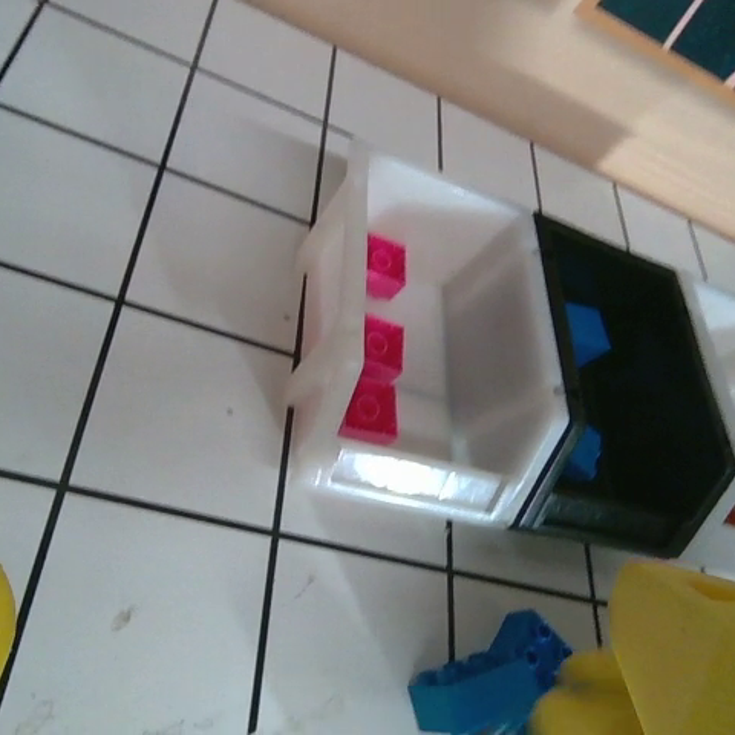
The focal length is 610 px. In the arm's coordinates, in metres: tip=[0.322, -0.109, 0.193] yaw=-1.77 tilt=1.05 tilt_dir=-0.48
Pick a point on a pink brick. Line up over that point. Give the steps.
Pink brick: at (383, 336)
Where the gripper would land: (109, 667)
Gap right in the image ≈ 0.120 m
Gap up in the image ≈ 0.170 m
Image right, in the arm's axes = (cos(yaw), sin(yaw)) = (cos(-1.77), sin(-1.77)) = (-0.198, -0.980)
Image up, in the arm's axes = (-sin(yaw), cos(yaw)) = (0.980, -0.198)
Move = gap right * image right + gap up * image up = 0.120 * (-0.198, -0.980) + 0.170 * (0.980, -0.198) = (0.143, -0.151) m
Target = tip + move = (0.322, -0.109) + (0.143, -0.151) = (0.465, -0.260) m
Distance to move = sqrt(0.143^2 + (-0.151)^2) = 0.208 m
Lined up already (within 0.02 m)? 0.208 >= 0.02, so no
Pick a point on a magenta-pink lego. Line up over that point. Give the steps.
Magenta-pink lego: at (386, 253)
Where the gripper would land: (109, 667)
Gap right in the image ≈ 0.126 m
Gap up in the image ≈ 0.230 m
Image right, in the arm's axes = (cos(yaw), sin(yaw)) = (cos(-1.77), sin(-1.77)) = (-0.198, -0.980)
Image up, in the arm's axes = (-sin(yaw), cos(yaw)) = (0.980, -0.198)
Move = gap right * image right + gap up * image up = 0.126 * (-0.198, -0.980) + 0.230 * (0.980, -0.198) = (0.200, -0.169) m
Target = tip + move = (0.322, -0.109) + (0.200, -0.169) = (0.522, -0.278) m
Distance to move = sqrt(0.200^2 + (-0.169)^2) = 0.262 m
Lined up already (within 0.02 m)? 0.262 >= 0.02, so no
